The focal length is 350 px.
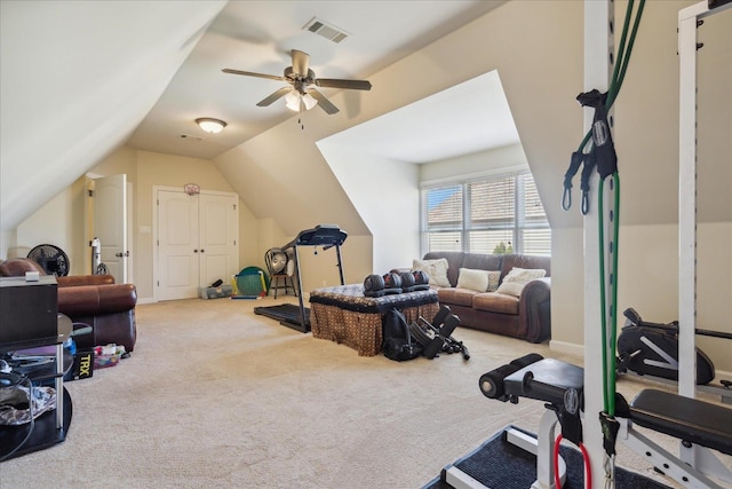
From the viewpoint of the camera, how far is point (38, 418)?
2.04m

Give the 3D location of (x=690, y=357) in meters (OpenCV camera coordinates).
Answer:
(1.53, 0.53, 1.65)

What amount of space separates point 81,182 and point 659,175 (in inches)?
297

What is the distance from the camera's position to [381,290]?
11.6ft

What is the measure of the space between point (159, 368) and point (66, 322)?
38.2 inches

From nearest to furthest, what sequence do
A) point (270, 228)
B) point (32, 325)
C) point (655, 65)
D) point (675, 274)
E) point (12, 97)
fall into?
point (12, 97)
point (32, 325)
point (655, 65)
point (675, 274)
point (270, 228)

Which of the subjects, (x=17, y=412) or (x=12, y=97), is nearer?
(x=12, y=97)

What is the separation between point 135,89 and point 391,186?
3.96 metres

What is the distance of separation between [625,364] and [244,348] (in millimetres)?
3304

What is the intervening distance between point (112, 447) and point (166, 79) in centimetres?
307

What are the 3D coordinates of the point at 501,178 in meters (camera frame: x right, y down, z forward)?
(2.07, -1.01, 5.35)

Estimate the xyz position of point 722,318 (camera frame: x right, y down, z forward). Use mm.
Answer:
(2637, 550, 2594)

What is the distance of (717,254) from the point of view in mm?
2605

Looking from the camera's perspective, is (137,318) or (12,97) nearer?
(12,97)

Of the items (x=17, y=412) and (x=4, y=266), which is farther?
(x=4, y=266)

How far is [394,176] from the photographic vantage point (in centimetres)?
609

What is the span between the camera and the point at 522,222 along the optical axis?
511 cm

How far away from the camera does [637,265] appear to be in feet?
9.92

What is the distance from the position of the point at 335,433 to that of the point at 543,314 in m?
2.81

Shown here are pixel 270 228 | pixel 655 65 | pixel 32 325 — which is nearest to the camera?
pixel 32 325

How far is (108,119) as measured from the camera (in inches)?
127

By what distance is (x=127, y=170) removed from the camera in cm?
629

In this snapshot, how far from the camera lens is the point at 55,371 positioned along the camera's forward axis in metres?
1.97
